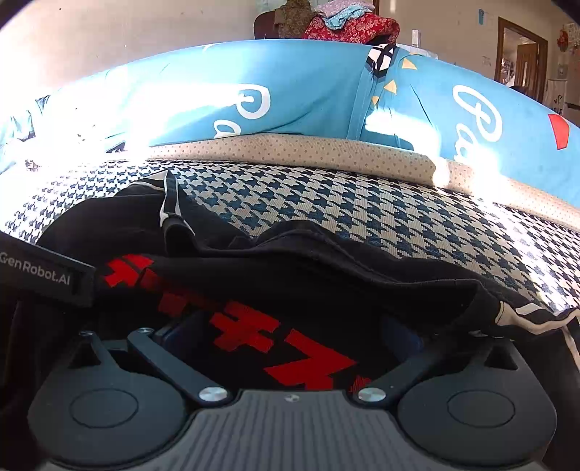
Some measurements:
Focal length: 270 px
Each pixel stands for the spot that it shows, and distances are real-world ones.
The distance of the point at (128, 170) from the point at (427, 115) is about 399 mm.
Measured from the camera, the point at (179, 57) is 309 mm away.
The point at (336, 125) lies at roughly 301 mm from the camera.
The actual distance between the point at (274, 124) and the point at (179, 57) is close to 206 mm.
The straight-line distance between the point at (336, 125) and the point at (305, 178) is 88 mm.
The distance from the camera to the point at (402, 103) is 274 mm.
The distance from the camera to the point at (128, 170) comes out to 313 mm.
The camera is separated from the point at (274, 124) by 308 mm.
